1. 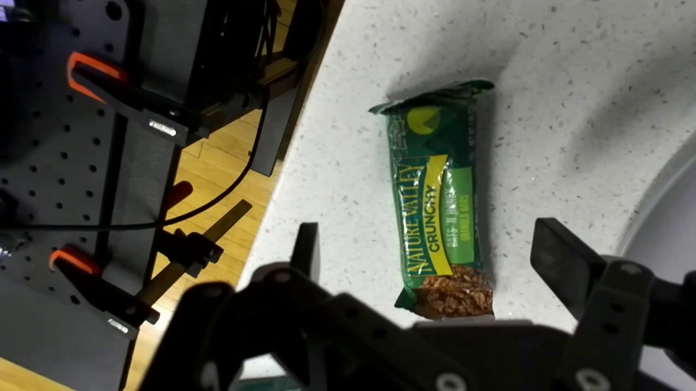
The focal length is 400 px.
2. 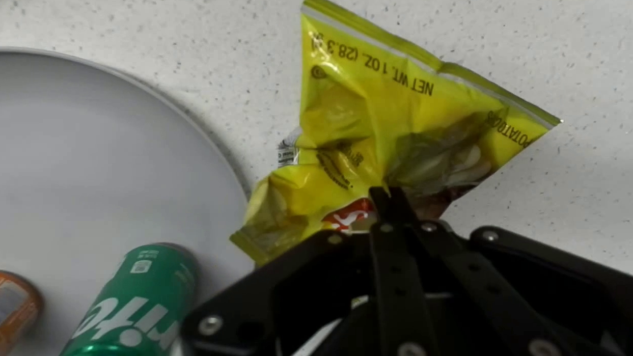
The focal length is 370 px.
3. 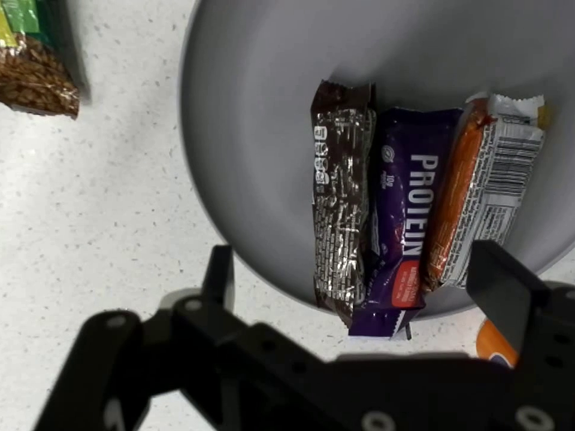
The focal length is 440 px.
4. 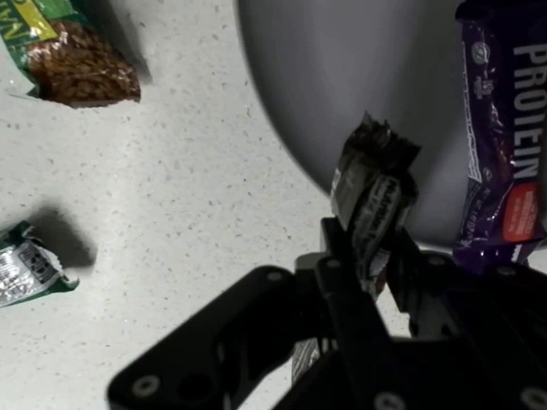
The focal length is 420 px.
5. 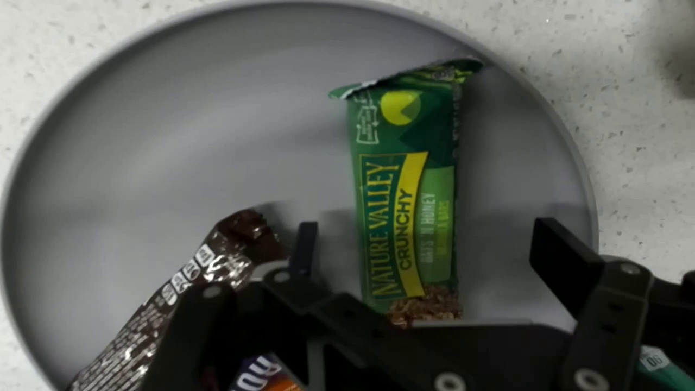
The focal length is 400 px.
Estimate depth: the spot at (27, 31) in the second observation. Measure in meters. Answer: 0.219
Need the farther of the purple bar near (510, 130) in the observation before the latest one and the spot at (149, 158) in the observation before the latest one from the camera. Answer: spot at (149, 158) in the observation before the latest one
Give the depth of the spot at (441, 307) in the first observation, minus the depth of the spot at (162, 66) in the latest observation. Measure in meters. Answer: 0.066
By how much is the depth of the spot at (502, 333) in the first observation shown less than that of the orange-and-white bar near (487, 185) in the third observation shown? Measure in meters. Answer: 0.132
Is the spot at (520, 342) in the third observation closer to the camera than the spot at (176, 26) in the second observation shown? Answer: Yes.
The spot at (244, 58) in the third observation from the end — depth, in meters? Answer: 0.234
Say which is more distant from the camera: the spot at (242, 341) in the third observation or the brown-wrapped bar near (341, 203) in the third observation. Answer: brown-wrapped bar near (341, 203) in the third observation
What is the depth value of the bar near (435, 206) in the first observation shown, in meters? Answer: 0.195
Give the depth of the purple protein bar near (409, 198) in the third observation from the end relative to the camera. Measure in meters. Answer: 0.227
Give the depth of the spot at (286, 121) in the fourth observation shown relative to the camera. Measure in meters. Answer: 0.203
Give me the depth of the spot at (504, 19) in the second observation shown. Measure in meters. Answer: 0.239
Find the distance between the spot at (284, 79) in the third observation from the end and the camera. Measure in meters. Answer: 0.240
